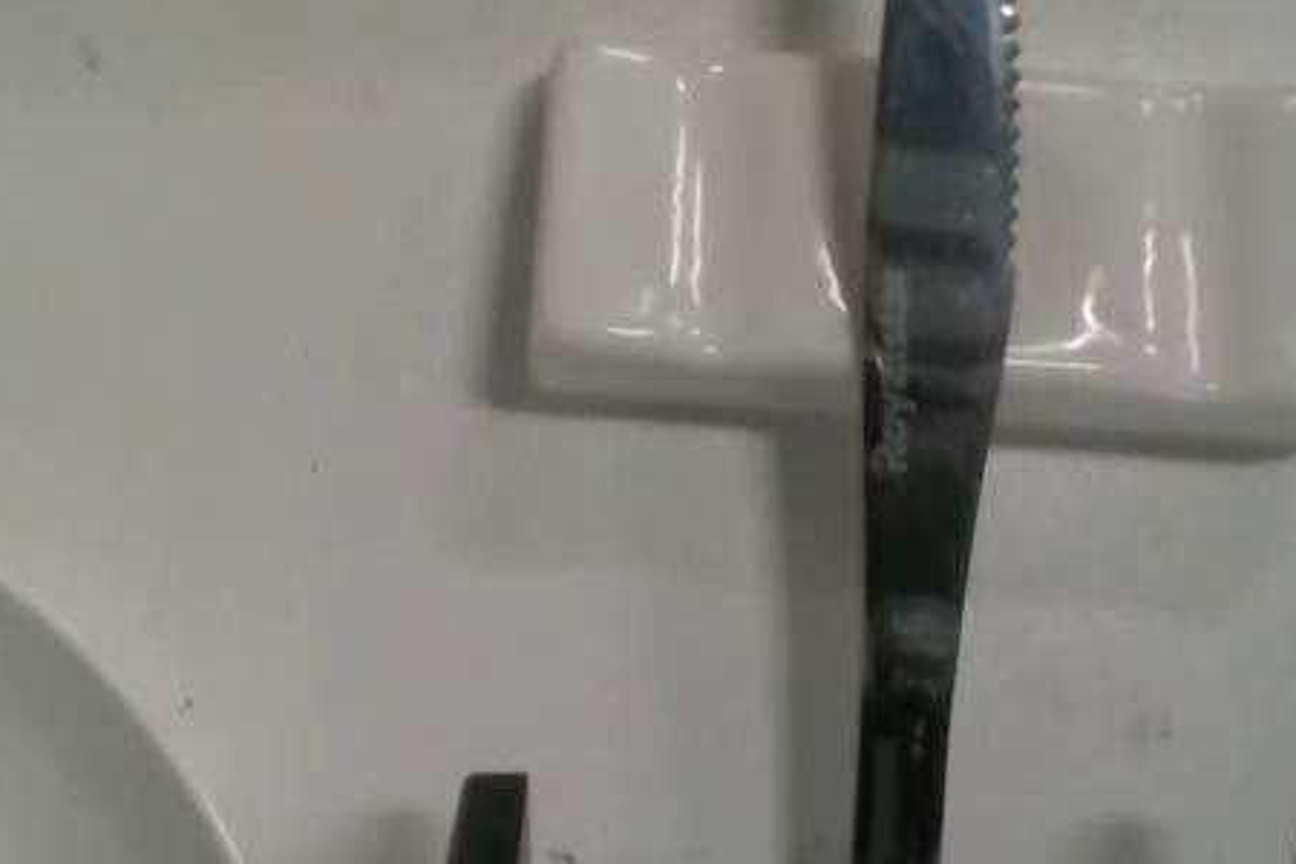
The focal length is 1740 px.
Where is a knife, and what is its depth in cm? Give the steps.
Location: (931, 427)
Edge pixels: (864, 473), (979, 477)
Size in the image = √((979 − 864)² + (477 − 473)²) = 115 px
Real size ≈ 1.3 cm
Depth = focal length × real size / size in the image = 1740 × 1.3 / 115 = 19.7 cm
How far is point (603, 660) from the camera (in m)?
0.22
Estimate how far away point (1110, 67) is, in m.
0.23
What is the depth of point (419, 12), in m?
0.22
